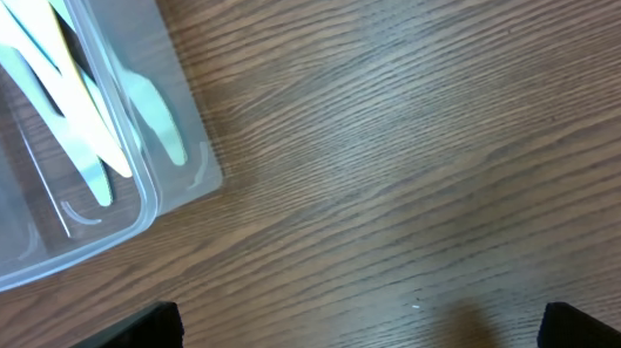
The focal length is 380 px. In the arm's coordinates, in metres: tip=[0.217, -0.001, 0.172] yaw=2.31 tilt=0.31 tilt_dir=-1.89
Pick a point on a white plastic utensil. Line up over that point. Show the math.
White plastic utensil: pixel (69, 94)
Spot straight below the gripper: (395, 193)
Error right in the picture ≈ -0.257 m
Error up in the picture ≈ 0.072 m
Picture right, in the arm's axes = (cos(yaw), sin(yaw)) = (cos(2.31), sin(2.31)) = (-0.674, 0.739)
Picture up, in the arm's axes = (-sin(yaw), cos(yaw)) = (-0.739, -0.674)
Move = error right × picture right + error up × picture up = -0.257 × (-0.674, 0.739) + 0.072 × (-0.739, -0.674) = (0.120, -0.238) m
Target = tip + move = (0.217, -0.001) + (0.120, -0.238) = (0.337, -0.239) m
Length of the move = √(0.120² + (-0.238)²) = 0.267 m
Lined up before the move (within 0.02 m)? 0.267 ≥ 0.02, so no
